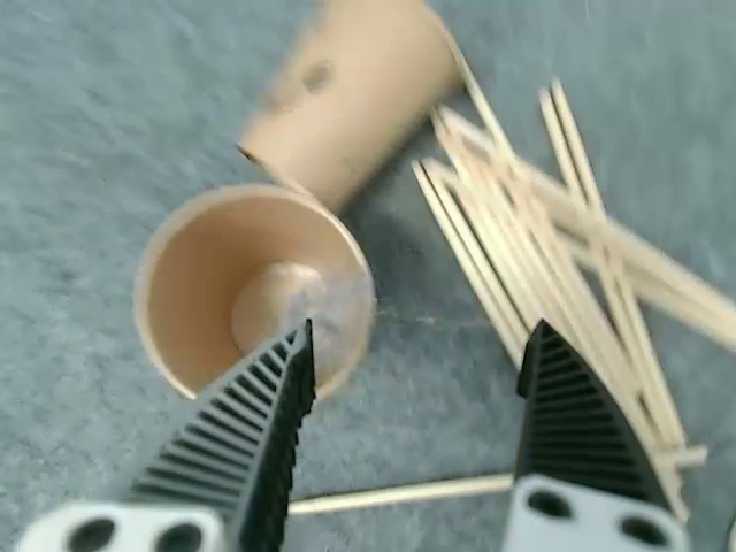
| measured depth of the chopsticks @ (552, 254) | 25.4 centimeters |
| estimated depth of pixel (519, 107) | 27.6 centimeters |
| depth at pixel (186, 148) | 24.9 centimeters |
| sensor-to-pixel (221, 18) distance | 25.4 centimeters |
| the chopsticks @ (552, 254) / pixel (539, 464) distance | 18.5 centimeters |
| pixel (539, 464) distance from lens | 8.5 centimeters |
| pixel (188, 84) range from camera | 25.1 centimeters |
| 3D dist pixel (403, 404) to pixel (188, 84) | 18.3 centimeters |
